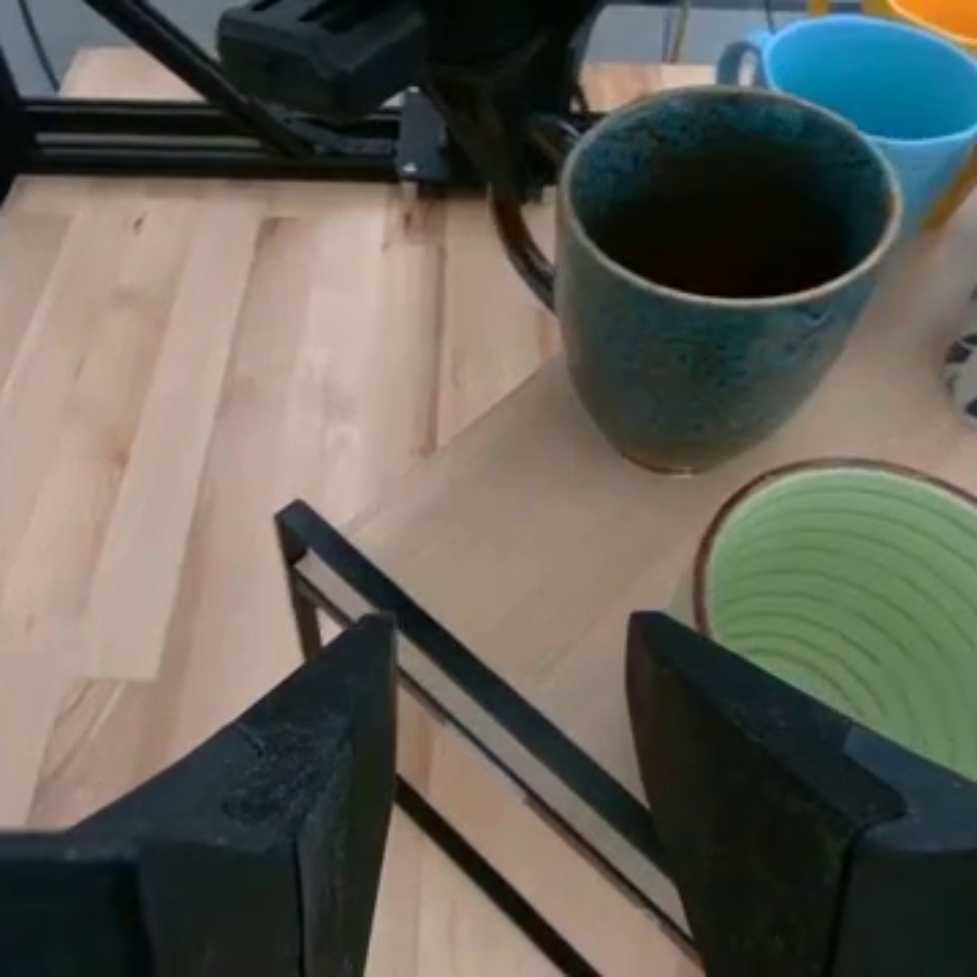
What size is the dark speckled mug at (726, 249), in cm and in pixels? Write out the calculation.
True size ≈ 12.4 cm
Edge pixels: (719, 459), (733, 87)
Size in the image = √((733 - 719)² + (459 - 87)²) = 372 px
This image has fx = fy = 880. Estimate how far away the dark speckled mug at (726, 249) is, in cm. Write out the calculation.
Depth = focal length · true size / size in the image = 880 · 12.4 / 372 = 29.3 cm
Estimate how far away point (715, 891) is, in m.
0.081
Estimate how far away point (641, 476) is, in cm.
34.1
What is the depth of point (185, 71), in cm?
61.2
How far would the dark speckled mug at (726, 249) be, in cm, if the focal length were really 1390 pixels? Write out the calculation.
Depth = focal length · true size / size in the image = 1390 · 12.4 / 372 = 46.3 cm
